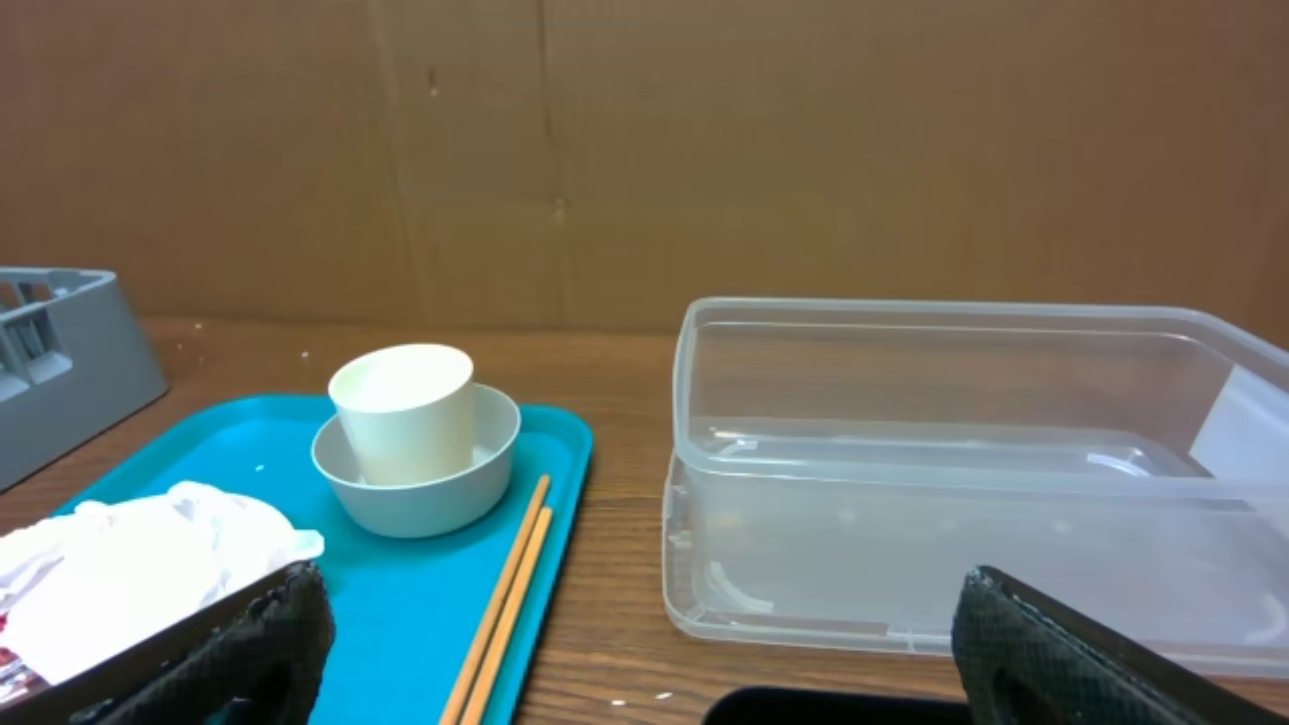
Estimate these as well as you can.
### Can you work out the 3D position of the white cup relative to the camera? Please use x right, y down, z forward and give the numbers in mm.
-128, 17, 349

